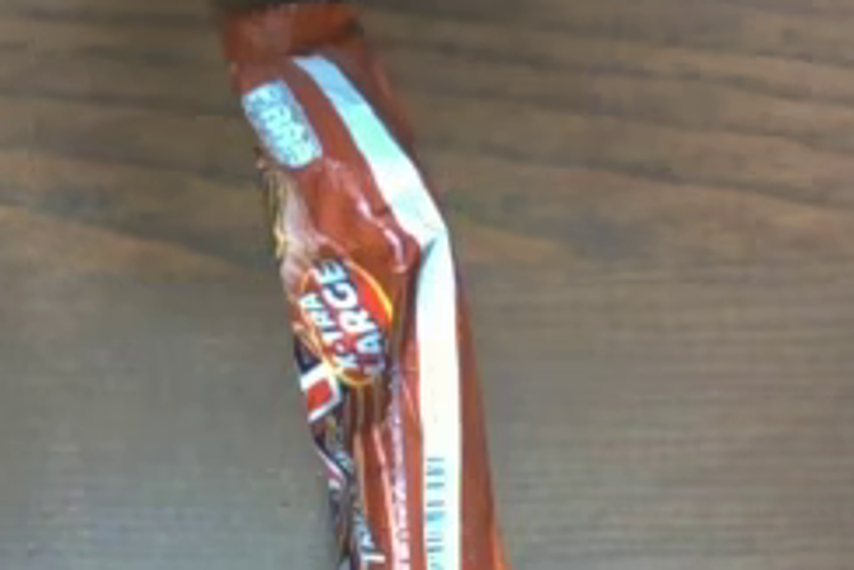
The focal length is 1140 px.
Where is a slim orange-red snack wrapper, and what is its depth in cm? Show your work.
Location: (369, 267)
Opposite edges: (302, 379), (470, 345)
Apparent size = √((470 − 302)² + (379 − 345)²) = 171 px
Physical size ≈ 4.2 cm
Depth = focal length × physical size / apparent size = 1140 × 4.2 / 171 = 28.0 cm
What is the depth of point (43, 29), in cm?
27.9
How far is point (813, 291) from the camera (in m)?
0.295
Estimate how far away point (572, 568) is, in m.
0.287
